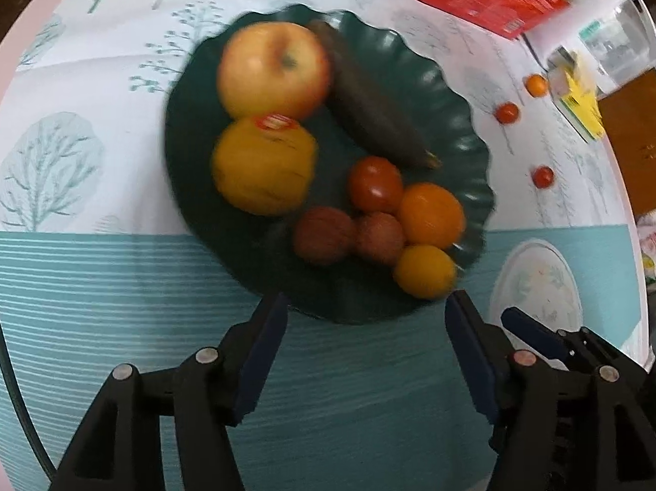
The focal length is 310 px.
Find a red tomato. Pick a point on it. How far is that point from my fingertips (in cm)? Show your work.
Where the fingertips would meet: pixel (361, 298), depth: about 13.1 cm
Red tomato: pixel (373, 178), depth: about 17.7 cm
Forward = object depth - fingertip depth = 17.7 - 13.1 = 4.6 cm
Right of the fingertips: about 0.7 cm
Down from the fingertips: about -5.8 cm
Straight-line distance = sqrt(forward^2 + right^2 + down^2) = sqrt(4.6^2 + 0.7^2 + (-5.8)^2) = 7.4 cm
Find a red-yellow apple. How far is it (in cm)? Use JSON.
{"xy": [273, 65], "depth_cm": 14.0}
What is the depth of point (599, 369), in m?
0.07
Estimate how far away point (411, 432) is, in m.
0.17
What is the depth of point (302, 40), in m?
0.15
